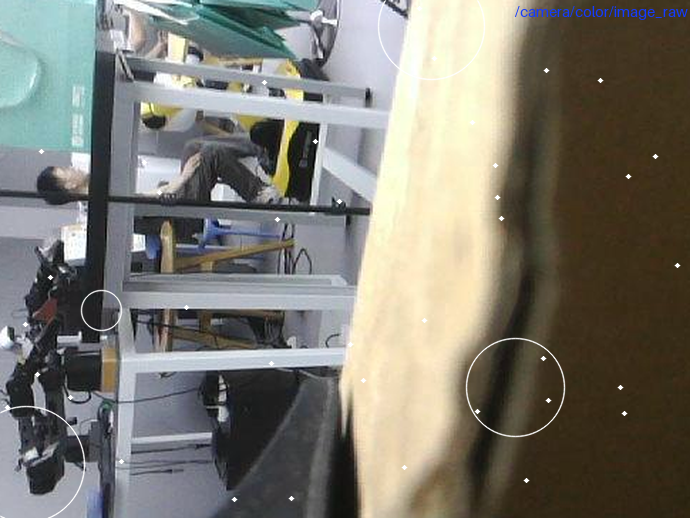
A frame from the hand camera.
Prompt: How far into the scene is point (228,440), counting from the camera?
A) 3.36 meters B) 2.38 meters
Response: B

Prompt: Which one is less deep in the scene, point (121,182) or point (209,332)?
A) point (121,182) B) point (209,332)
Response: A

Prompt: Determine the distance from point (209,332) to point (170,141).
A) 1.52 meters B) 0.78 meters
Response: A

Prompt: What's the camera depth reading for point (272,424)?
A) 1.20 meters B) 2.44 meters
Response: B

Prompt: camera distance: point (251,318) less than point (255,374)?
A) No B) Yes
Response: A

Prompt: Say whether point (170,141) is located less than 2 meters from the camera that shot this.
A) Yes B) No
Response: B

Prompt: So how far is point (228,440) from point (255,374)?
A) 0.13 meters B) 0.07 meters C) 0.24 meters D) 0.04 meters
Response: C

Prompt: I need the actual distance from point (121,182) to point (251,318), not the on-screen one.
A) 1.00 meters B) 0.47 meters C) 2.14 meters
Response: C

